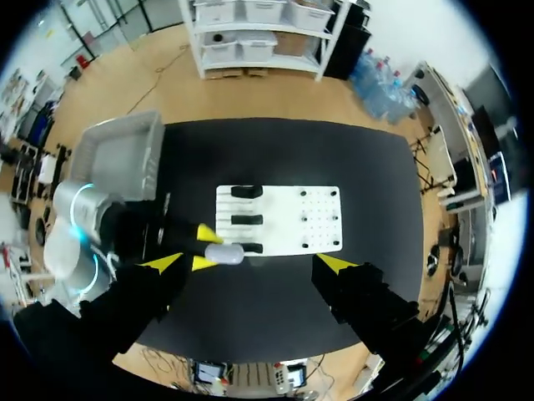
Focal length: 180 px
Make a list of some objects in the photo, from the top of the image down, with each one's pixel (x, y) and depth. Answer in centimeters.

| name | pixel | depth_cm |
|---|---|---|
| blue water bottle | [365, 63] | 111.9 |
| gray plastic bin | [121, 155] | 41.5 |
| black handle | [249, 191] | 37.3 |
| black handle | [235, 219] | 36.1 |
| white perforated board | [299, 220] | 38.9 |
| black handle | [248, 247] | 35.4 |

